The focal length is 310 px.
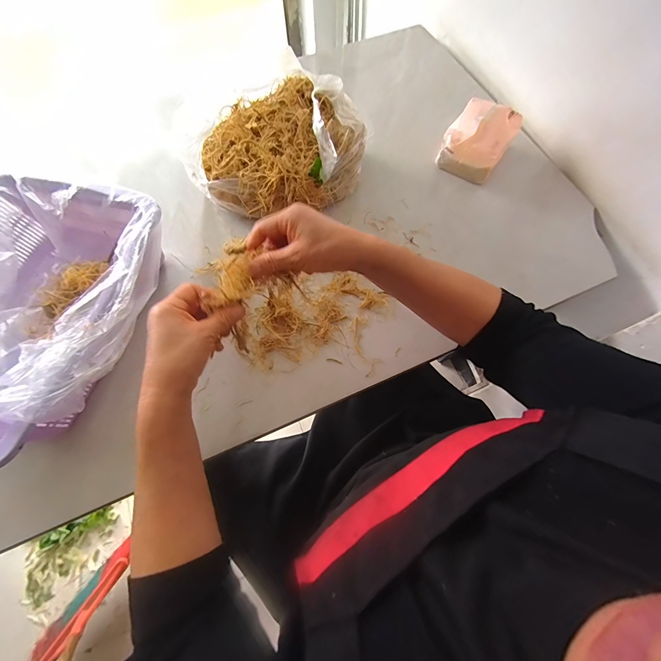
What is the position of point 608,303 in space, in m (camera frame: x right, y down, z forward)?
(0.497, -0.048, 0.559)

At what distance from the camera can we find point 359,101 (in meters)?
0.612

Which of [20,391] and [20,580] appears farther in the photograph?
[20,580]

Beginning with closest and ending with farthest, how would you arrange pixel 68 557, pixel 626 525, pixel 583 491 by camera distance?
pixel 626 525
pixel 583 491
pixel 68 557

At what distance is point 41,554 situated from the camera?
0.933 m

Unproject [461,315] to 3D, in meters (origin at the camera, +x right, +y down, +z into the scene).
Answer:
(0.147, -0.016, 0.350)

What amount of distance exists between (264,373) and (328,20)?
1294 millimetres

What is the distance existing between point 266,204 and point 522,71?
0.522 metres

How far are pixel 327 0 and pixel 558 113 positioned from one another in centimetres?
97.3

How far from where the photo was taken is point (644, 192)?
0.448m

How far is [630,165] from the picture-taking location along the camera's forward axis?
450mm

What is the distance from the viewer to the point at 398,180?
538 millimetres

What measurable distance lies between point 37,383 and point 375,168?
555 millimetres

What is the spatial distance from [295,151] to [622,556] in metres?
0.512

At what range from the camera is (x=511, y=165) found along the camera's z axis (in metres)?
0.538

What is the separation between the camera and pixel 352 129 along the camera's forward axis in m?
0.442

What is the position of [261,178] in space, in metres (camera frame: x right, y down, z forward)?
(-0.094, -0.206, 0.425)

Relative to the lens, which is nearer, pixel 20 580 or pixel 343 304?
pixel 343 304

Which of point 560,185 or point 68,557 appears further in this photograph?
point 68,557

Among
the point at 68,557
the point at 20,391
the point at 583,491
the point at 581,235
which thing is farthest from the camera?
the point at 68,557

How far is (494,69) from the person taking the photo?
61.0cm

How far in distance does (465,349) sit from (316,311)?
0.205 metres

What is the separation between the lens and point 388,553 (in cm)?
22.6
